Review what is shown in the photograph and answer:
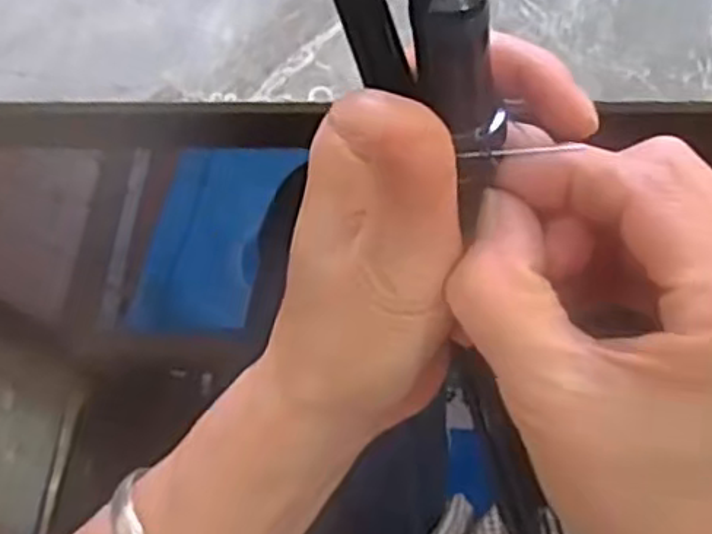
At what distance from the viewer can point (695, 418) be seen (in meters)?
0.183

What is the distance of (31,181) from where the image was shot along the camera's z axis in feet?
3.419

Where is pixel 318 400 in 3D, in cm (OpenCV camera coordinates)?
(-0.8, 3.5, 24.0)

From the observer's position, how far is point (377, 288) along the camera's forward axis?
219mm

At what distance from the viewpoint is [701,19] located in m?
0.377

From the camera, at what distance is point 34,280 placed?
109.0cm

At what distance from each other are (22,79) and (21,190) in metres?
0.624

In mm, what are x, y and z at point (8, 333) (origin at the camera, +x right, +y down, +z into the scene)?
(-361, 65, 1001)

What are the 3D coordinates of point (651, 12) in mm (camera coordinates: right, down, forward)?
(143, -123, 384)

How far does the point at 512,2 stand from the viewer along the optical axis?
15.77 inches

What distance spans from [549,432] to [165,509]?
0.407 feet

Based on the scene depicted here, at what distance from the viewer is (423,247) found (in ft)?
0.684

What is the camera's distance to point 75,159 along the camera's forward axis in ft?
3.579

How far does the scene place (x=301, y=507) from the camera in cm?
27.1

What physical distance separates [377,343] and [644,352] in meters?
0.069
